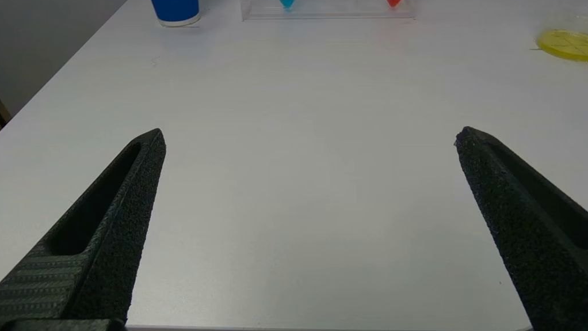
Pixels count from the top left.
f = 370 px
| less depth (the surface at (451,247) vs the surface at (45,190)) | the surface at (451,247) |
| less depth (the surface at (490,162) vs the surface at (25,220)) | the surface at (490,162) |
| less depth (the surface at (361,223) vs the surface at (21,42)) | the surface at (361,223) |
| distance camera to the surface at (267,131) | 13.2 inches |
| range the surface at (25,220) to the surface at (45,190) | 1.2 inches |
